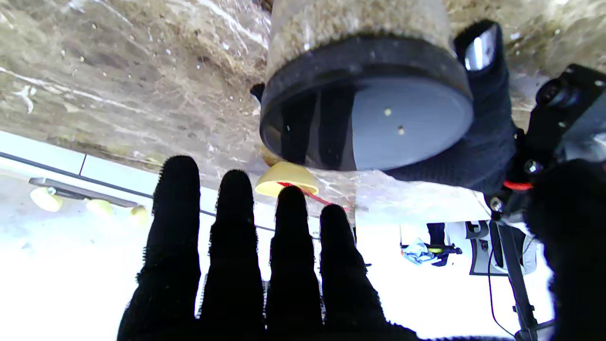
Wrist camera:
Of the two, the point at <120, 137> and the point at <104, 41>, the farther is the point at <120, 137>.
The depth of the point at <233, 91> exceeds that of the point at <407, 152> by 12.3 cm.
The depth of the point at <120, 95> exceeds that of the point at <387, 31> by 17.4 cm.
